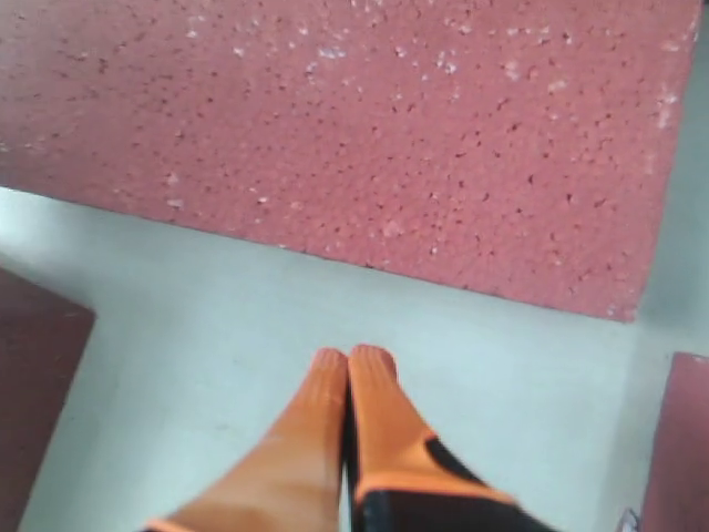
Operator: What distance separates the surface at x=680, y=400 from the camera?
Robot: 17.0 centimetres
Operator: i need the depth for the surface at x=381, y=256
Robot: 16.4 centimetres
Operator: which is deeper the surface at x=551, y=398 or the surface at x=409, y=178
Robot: The surface at x=551, y=398
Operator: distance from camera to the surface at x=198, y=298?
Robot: 22.8 centimetres
